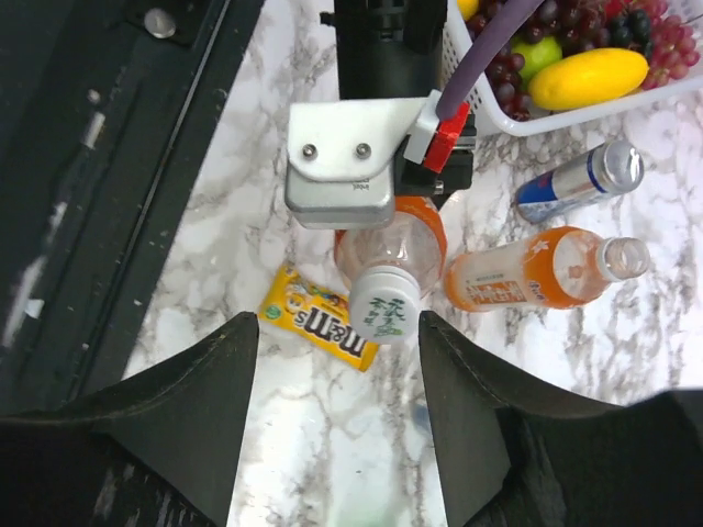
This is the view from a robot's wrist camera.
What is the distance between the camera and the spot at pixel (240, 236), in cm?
43.3

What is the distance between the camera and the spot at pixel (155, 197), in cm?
42.0

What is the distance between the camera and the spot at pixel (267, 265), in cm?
43.7

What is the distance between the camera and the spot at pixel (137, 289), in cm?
40.6

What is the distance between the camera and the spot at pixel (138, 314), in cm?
40.3

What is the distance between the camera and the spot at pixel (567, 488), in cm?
5.2

